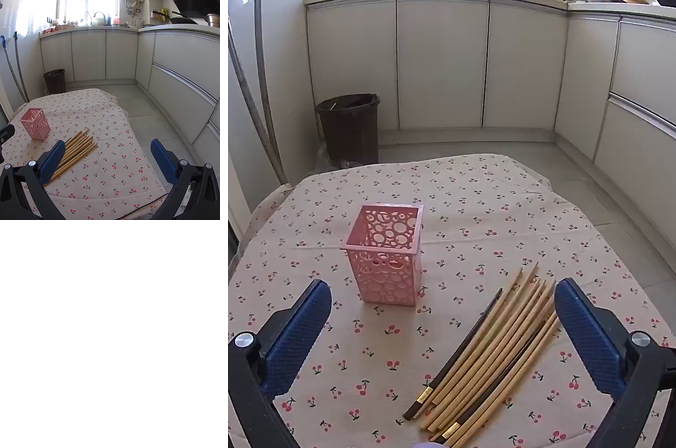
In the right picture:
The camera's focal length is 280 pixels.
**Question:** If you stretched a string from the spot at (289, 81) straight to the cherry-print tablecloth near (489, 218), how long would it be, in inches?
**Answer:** That's roughly 35.7 in.

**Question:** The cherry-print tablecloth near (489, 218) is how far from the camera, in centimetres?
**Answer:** Estimated at 45.6 cm.

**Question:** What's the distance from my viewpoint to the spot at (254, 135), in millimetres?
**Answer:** Maybe 600 mm.

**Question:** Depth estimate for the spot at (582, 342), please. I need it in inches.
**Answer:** 3.2 in from the camera.

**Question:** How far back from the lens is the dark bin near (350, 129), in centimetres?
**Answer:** I'd estimate 92.4 cm.

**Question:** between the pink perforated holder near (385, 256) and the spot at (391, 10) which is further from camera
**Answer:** That's the spot at (391, 10).

